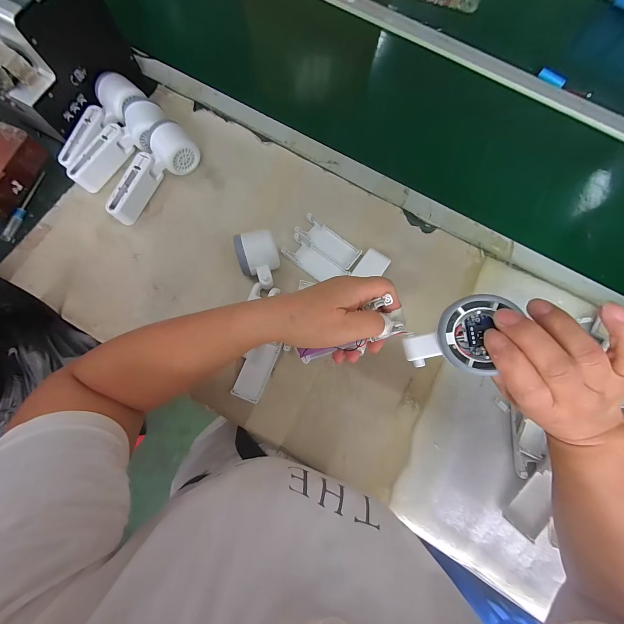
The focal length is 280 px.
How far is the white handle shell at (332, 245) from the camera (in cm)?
43.1
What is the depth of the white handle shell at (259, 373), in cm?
38.6
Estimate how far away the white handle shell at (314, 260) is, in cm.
42.3
